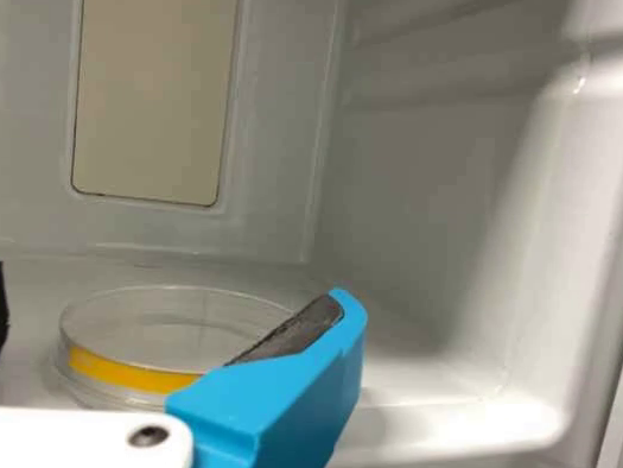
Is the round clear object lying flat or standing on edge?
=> The round clear object is lying flat.
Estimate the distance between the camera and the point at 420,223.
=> 28.1 centimetres
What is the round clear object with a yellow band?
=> It is a petri dish.
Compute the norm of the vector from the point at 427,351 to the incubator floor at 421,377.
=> 2.9 centimetres
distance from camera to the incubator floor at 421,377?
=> 21.2 centimetres
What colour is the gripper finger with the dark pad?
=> The gripper finger is bright blue.
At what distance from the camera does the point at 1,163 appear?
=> 34.0 centimetres
